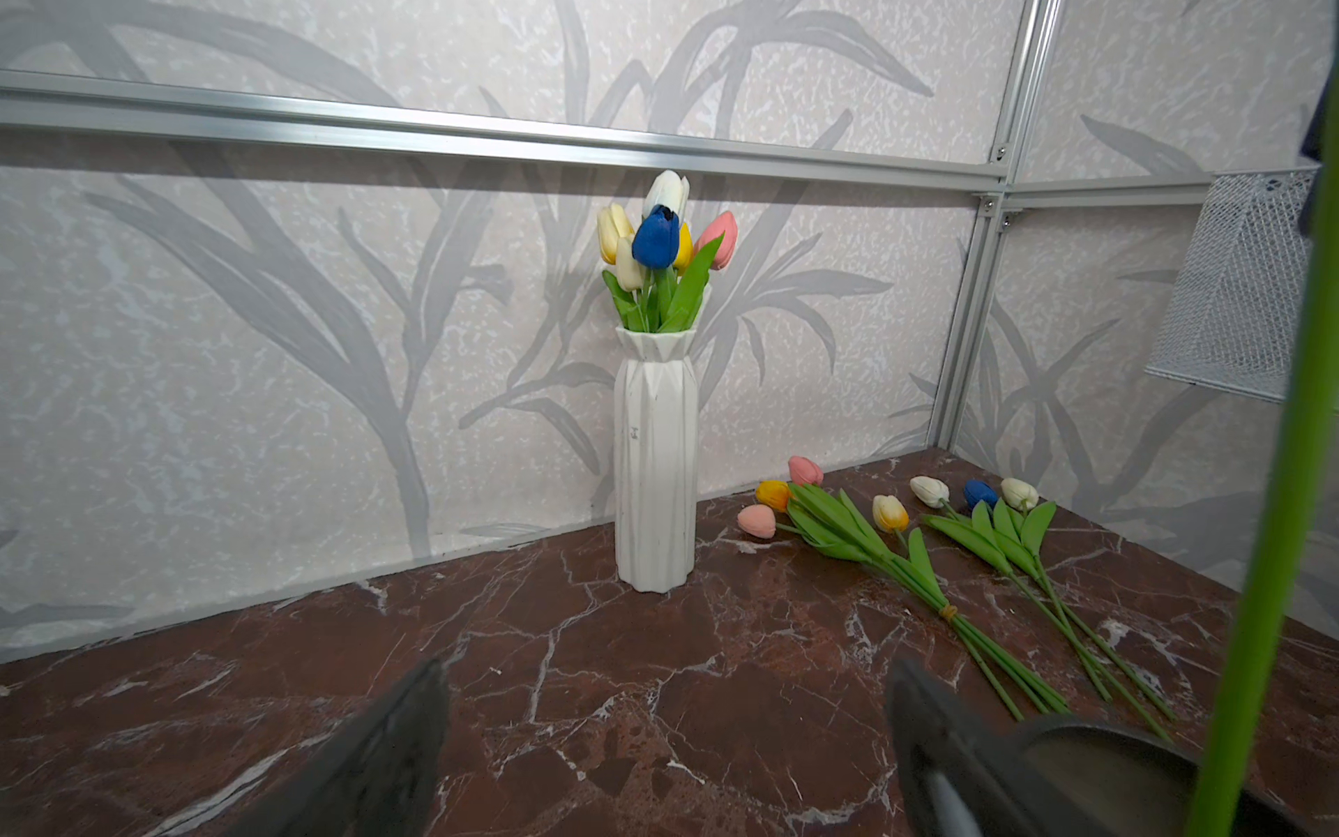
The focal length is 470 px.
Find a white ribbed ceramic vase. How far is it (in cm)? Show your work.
Pixel: (657, 379)
Edge pixels: (654, 591), (657, 334)
Size in the image = sqrt((657 - 654)^2 + (591 - 334)^2) = 257 px
Real size ≈ 23.7 cm
Depth = focal length * real size / size in the image = 470 * 23.7 / 257 = 43.3 cm
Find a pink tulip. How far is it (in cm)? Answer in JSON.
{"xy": [722, 228], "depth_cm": 39.8}
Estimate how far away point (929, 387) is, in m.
0.80
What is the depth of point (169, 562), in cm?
44.2
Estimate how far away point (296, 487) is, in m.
0.47
